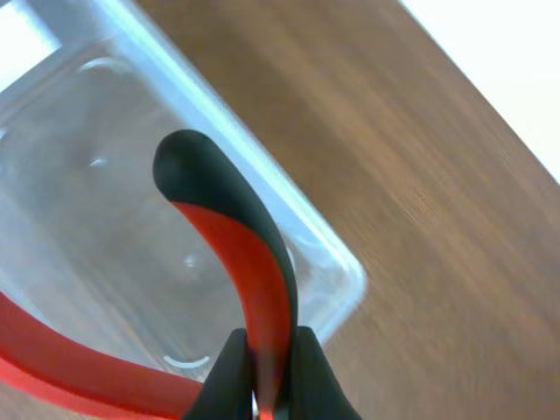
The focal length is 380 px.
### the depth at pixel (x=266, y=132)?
36.2 cm

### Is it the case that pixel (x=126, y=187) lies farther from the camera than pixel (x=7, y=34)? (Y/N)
Y

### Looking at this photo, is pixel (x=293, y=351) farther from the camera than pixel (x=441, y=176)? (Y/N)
N

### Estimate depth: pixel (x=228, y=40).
36.3 cm

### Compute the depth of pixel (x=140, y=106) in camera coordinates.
34.4 cm

